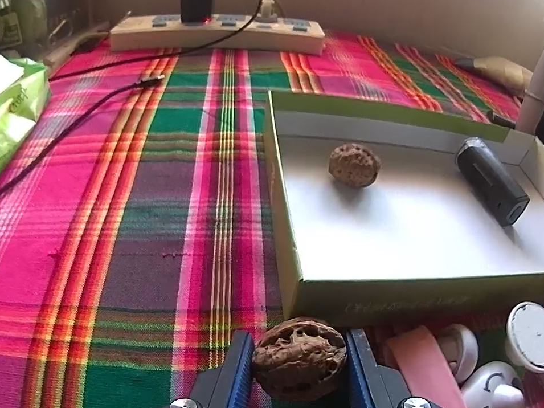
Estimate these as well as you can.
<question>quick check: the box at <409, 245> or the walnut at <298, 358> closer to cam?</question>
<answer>The walnut.</answer>
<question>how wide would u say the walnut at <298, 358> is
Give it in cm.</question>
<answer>Around 2.9 cm.</answer>
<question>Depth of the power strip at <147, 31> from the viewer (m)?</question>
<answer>Around 0.318 m.</answer>
